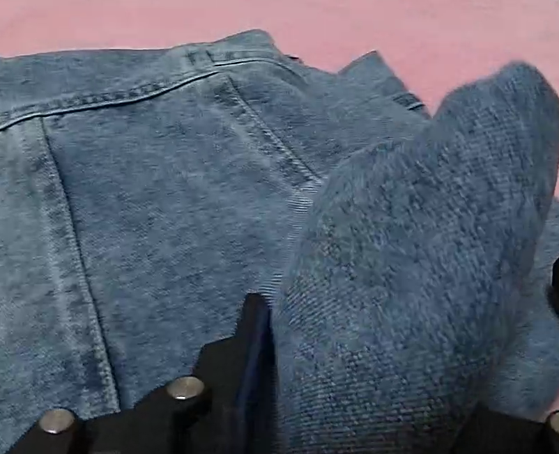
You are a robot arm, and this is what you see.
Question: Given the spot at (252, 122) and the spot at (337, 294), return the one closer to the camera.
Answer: The spot at (337, 294)

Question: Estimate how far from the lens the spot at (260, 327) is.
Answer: About 4.0 in

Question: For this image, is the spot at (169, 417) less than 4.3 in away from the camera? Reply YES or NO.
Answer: YES

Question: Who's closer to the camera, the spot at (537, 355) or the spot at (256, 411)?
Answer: The spot at (256, 411)

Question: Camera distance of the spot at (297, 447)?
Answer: About 3.1 in

